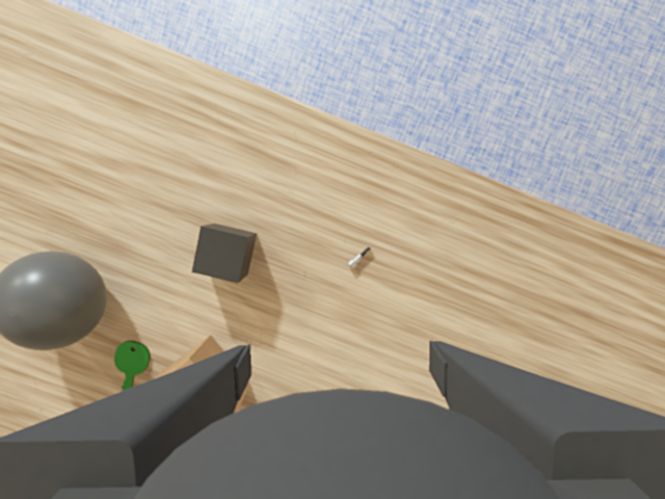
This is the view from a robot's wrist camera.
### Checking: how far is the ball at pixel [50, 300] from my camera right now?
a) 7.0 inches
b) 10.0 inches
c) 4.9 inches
b

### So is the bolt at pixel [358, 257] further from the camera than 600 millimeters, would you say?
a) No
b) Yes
a

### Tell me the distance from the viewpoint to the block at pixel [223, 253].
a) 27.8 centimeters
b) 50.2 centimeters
a

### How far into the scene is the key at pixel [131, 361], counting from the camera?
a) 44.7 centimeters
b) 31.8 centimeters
b

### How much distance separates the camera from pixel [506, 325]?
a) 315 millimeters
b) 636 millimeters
a

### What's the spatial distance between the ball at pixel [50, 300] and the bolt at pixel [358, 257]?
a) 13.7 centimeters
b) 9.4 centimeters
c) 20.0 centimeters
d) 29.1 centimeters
c

